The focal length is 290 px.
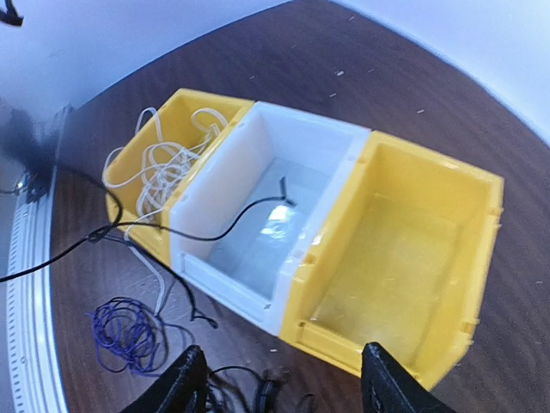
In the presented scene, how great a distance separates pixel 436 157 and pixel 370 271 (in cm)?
11.5

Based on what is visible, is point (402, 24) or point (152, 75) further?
point (152, 75)

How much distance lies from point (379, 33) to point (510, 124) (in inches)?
11.41

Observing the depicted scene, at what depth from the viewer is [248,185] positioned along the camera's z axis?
12.07 inches

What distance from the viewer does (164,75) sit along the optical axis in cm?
52.2

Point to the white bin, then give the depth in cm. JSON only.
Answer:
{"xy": [223, 185], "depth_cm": 27.0}

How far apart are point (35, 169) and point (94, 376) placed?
17.23 inches

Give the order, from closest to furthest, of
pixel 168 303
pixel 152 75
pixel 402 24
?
pixel 168 303, pixel 402 24, pixel 152 75

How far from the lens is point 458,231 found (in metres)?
0.25

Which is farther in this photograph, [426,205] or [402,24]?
[402,24]

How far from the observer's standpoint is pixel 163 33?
575 mm

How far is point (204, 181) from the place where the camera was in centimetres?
24.7

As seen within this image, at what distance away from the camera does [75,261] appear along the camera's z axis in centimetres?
32.9

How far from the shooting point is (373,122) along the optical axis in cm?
34.2

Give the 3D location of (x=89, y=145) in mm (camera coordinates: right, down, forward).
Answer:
(-354, -110, 460)

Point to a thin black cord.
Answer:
(214, 238)

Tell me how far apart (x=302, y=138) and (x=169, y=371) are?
0.24 meters

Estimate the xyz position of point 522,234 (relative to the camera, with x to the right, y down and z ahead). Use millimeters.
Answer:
(253, 31, 230)

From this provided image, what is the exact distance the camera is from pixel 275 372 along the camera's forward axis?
0.731ft
